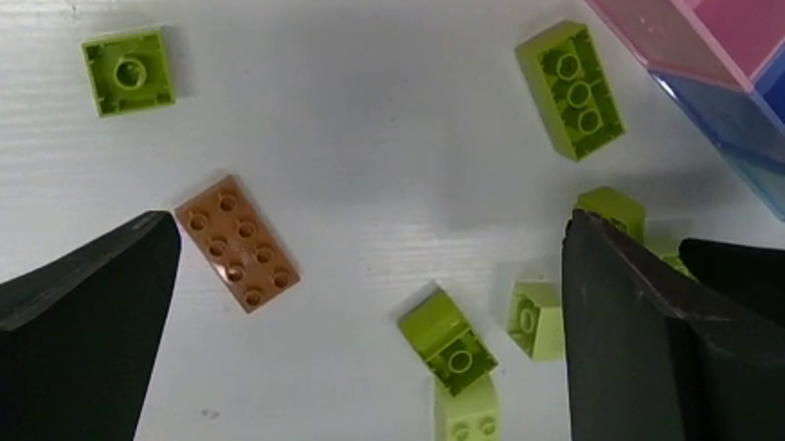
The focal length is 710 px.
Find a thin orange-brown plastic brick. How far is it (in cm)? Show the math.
Position in the image: (220, 218)
Endpoints: (202, 193), (272, 295)
Size in pixels = √((272 - 202)² + (295 - 193)²) = 124 px
True size ≈ 6.2 cm
Distance from the camera = focal length × true size / size in pixels = 710 × 6.2 / 124 = 35.5 cm
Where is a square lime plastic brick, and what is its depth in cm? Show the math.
Position in the image: (128, 69)
Endpoints: (91, 80), (168, 64)
Size in pixels = √((168 - 91)² + (80 - 64)²) = 79 px
True size ≈ 3.3 cm
Distance from the camera = focal length × true size / size in pixels = 710 × 3.3 / 79 = 29.7 cm
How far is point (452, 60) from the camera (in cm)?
35.3
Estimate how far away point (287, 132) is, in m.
0.339
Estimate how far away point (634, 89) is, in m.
0.386
